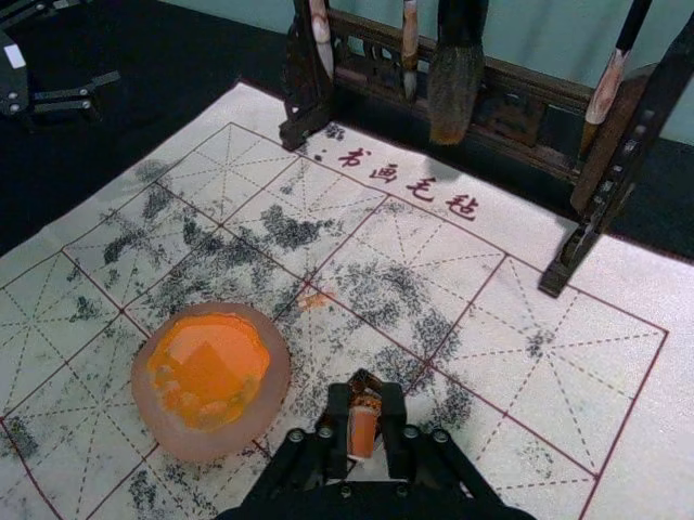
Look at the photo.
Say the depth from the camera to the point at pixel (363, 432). 14.7 cm.
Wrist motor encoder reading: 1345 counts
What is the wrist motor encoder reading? The wrist motor encoder reads 1345 counts.
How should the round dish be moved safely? Grip it gently by the rim and keep it level so that its contents don't spill or smear.
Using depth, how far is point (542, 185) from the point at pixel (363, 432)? 25.2 cm.
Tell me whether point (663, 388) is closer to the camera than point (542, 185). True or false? True.
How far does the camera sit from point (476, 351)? 25.5 cm.
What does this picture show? A black gripper holds a small orange and dark object over an ink-stained white mat with a red grid, near a round dish of orange material and a dark wooden rack of brushes.
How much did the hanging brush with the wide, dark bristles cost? The photo can't show what the brush cost.
